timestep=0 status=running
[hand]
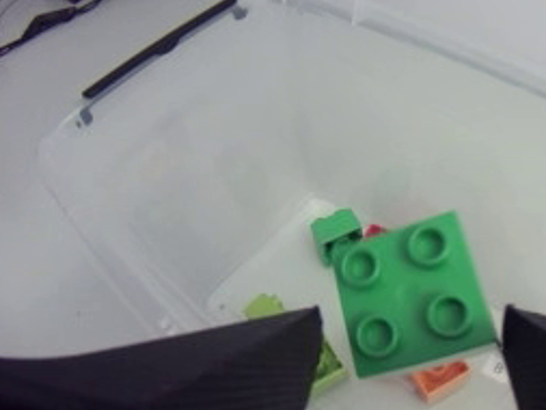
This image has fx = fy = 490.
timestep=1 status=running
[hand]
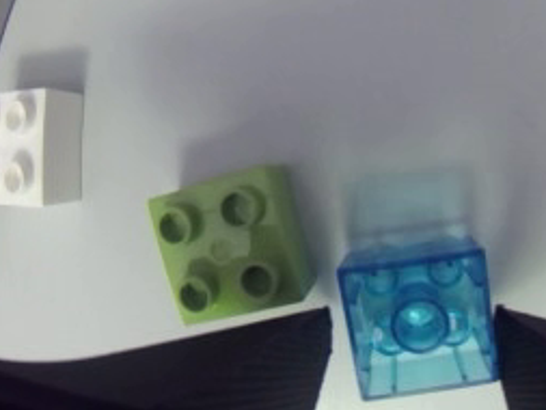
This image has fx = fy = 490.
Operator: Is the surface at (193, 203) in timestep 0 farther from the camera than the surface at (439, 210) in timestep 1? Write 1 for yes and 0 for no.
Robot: 1
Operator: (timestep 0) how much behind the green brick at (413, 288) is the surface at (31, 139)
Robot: 0.458 meters
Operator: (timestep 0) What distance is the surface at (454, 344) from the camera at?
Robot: 0.099 meters
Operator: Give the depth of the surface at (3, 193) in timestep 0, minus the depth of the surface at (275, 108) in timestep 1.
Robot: 0.386 meters
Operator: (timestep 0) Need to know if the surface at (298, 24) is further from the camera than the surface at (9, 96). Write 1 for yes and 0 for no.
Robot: 0
